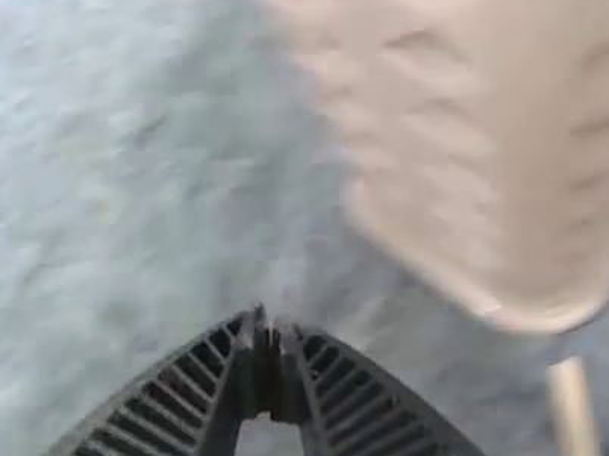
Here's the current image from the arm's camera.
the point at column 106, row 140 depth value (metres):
0.22
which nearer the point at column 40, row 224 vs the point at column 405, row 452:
point at column 405, row 452
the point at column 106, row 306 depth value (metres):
0.20
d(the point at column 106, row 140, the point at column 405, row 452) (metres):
0.16
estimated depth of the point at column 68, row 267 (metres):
0.20
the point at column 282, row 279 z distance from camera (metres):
0.18
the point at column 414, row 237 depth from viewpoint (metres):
0.17
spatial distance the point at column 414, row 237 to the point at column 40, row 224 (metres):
0.12
